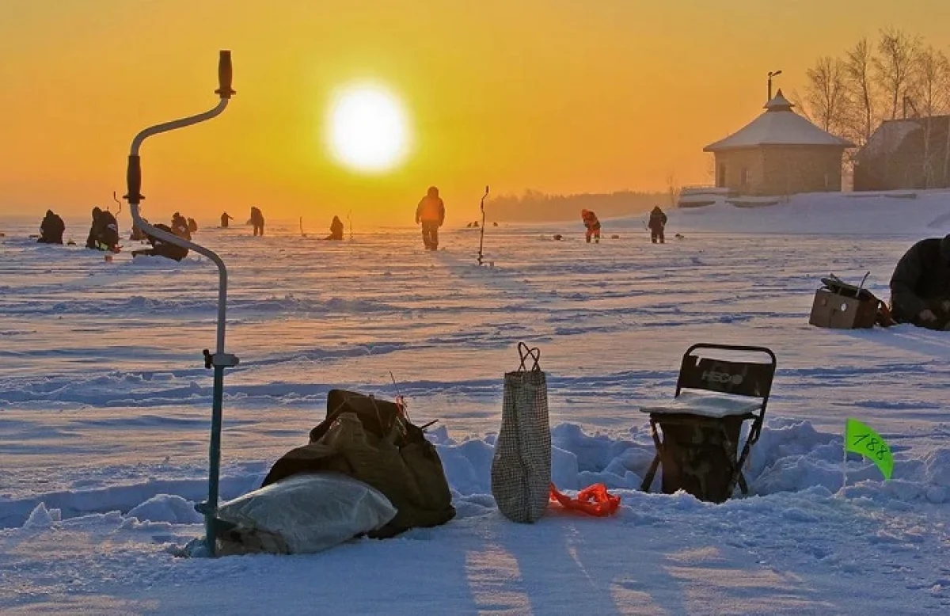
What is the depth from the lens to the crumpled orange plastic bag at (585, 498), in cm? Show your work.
Edge pixels: (550, 499), (620, 499)
Real size parallel to the image plane ≈ 31.3 cm
Size in pixels = 620 − 550 = 70 px
Focal length ≈ 1160 px
Distance from the camera = focal length × real size / size in pixels = 1160 × 31.3 / 70 = 518.7 cm
